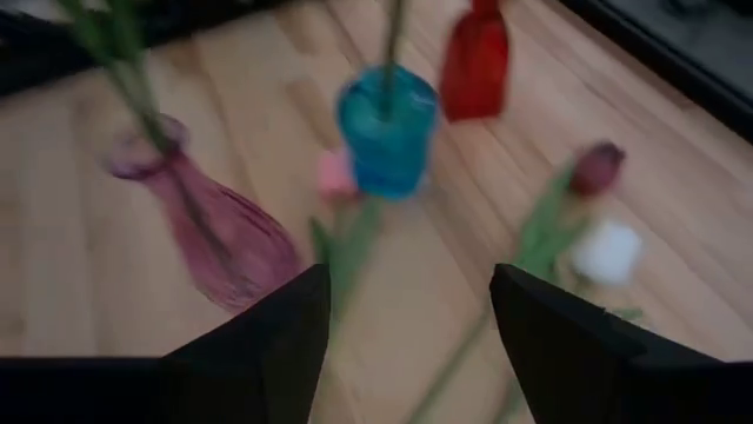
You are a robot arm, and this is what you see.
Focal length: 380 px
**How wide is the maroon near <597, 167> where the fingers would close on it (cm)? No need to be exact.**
3 cm

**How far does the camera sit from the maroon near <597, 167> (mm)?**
276 mm

